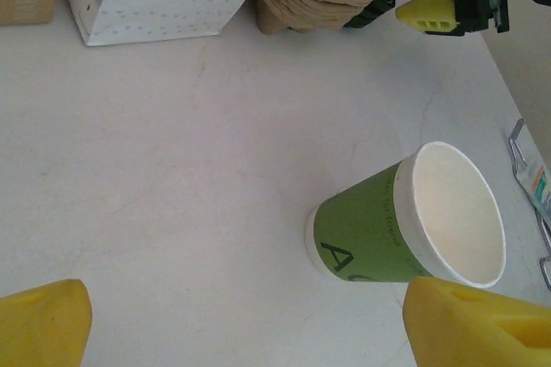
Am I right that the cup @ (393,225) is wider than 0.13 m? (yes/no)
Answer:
no
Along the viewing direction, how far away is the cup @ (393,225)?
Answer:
21.6 cm.
